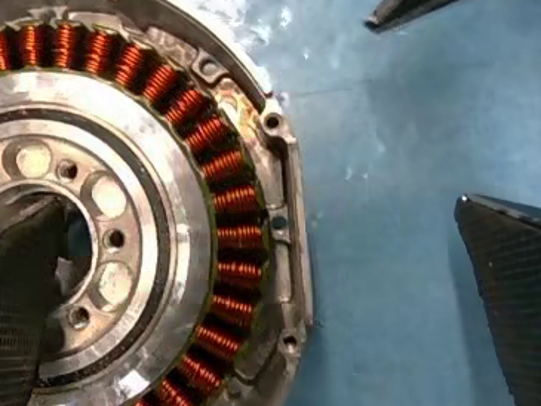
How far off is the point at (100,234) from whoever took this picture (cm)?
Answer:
10.3cm.
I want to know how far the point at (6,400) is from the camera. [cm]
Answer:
Close to 7.4cm.
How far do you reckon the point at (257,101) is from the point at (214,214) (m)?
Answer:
Estimated: 0.022m.
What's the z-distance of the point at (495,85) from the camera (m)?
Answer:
About 0.130m.
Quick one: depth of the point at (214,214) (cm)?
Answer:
I'd estimate 10.4cm.
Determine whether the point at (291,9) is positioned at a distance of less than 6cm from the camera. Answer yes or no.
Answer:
no
